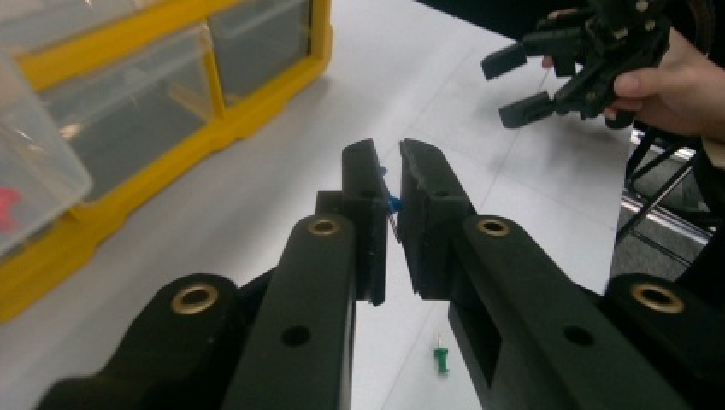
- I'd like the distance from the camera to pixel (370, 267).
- 9 cm.
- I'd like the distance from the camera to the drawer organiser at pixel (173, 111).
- 25 cm.
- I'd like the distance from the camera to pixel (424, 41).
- 46 cm.
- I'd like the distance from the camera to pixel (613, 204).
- 34 cm.
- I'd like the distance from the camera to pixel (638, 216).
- 105 cm.
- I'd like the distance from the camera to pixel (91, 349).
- 21 cm.
